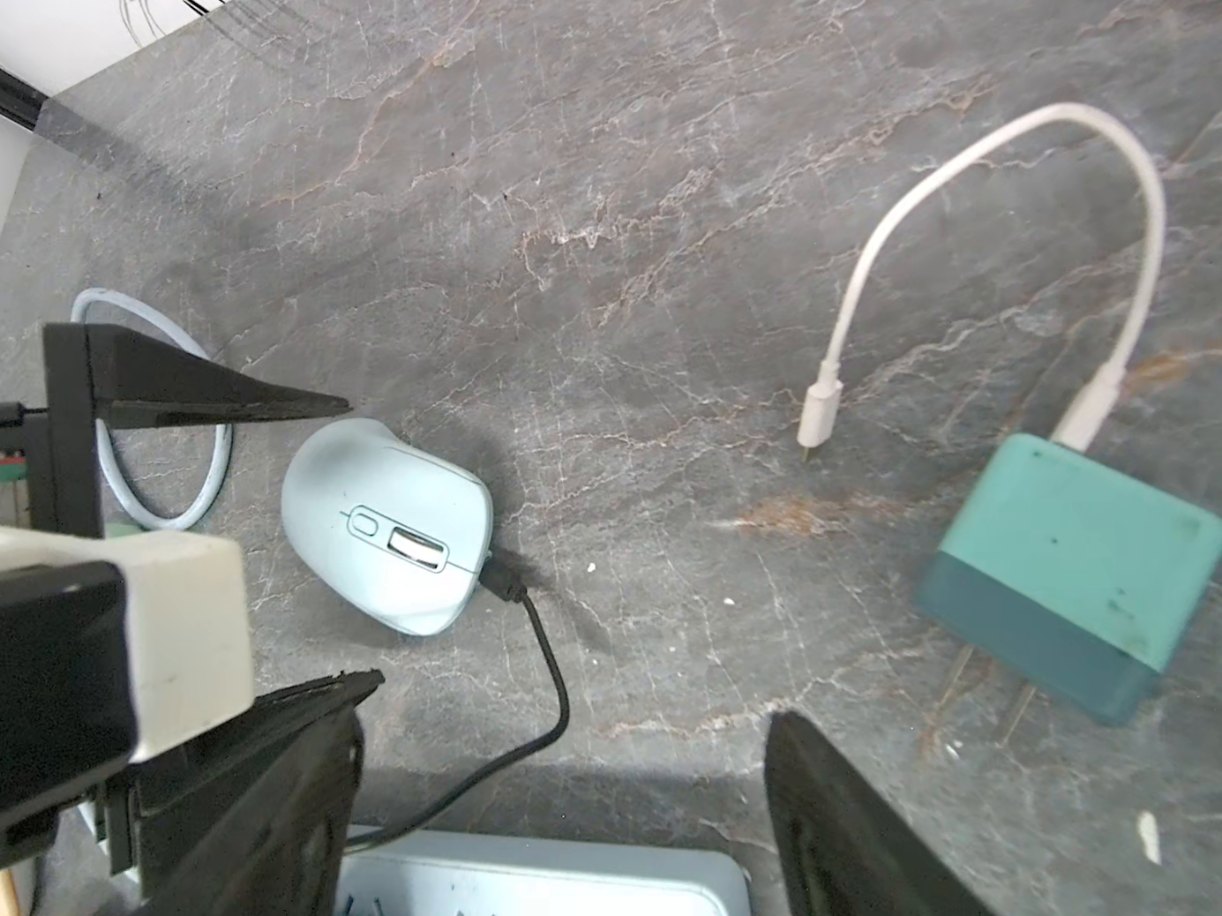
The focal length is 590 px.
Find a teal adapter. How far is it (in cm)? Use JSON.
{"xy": [1075, 561], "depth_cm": 12.6}
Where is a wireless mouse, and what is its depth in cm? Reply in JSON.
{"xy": [381, 510], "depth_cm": 21.0}
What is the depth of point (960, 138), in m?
0.181
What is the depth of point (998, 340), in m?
0.164
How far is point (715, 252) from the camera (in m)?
0.210
